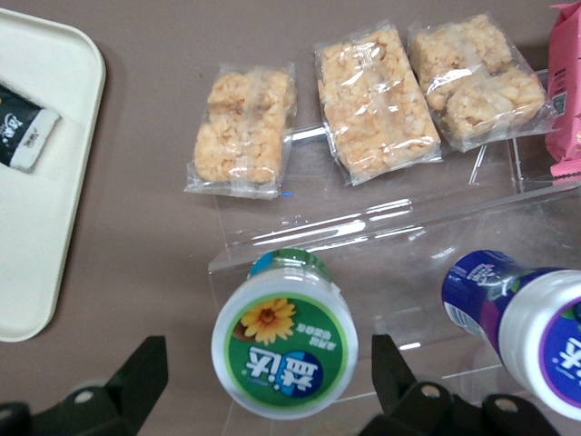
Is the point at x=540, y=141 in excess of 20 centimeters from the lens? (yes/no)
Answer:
yes
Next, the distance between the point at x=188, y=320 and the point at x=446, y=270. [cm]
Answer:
I get 22.4 centimeters.
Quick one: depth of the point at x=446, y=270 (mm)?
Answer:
The camera is 295 millimeters from the point at x=446, y=270.
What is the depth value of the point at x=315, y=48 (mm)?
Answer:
It's 284 millimeters away.
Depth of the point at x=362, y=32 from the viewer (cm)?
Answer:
Roughly 27.9 centimeters from the viewpoint.
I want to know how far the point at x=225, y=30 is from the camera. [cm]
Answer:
I'd estimate 28.9 centimeters.
